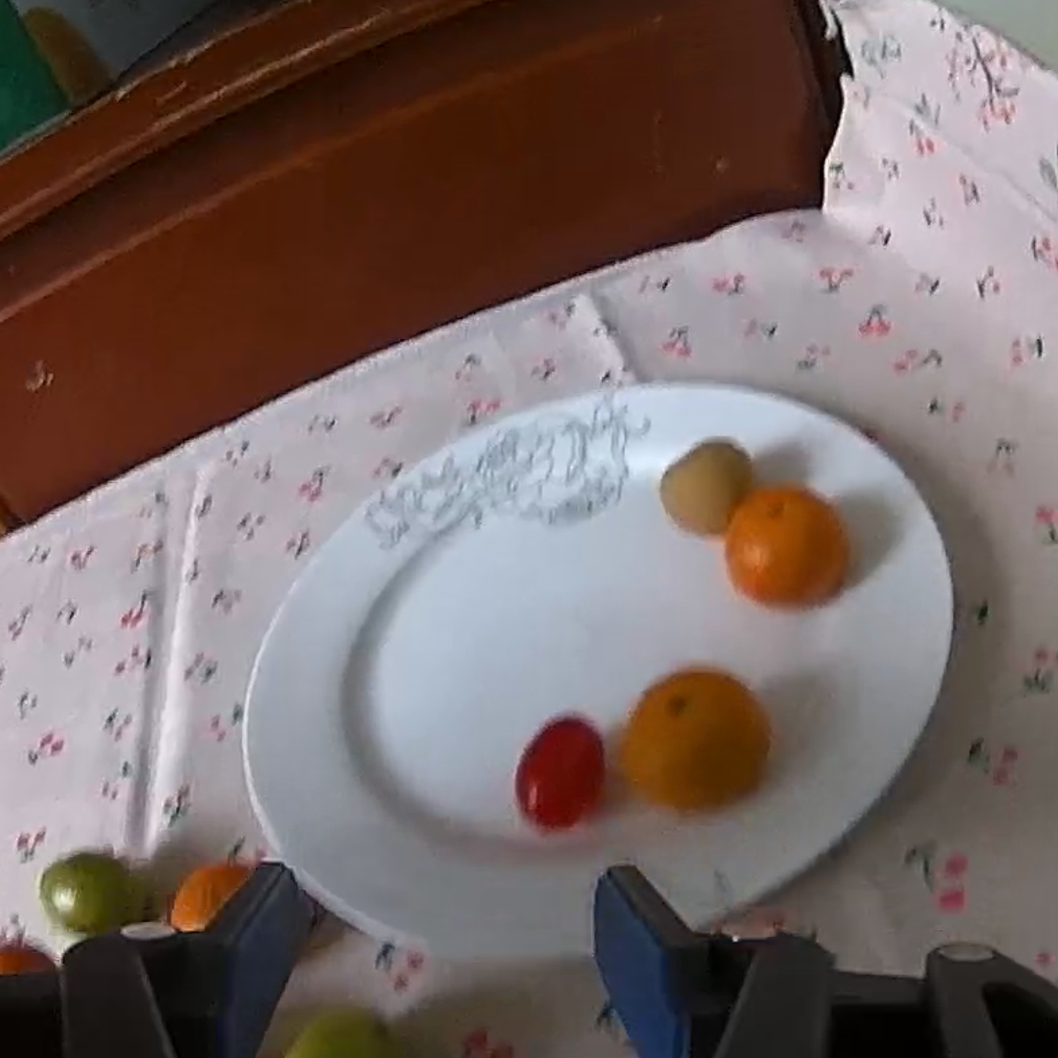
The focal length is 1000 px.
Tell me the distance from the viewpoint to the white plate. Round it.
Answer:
I'd estimate 12 in.
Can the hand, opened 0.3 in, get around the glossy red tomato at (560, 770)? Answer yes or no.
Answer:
No.
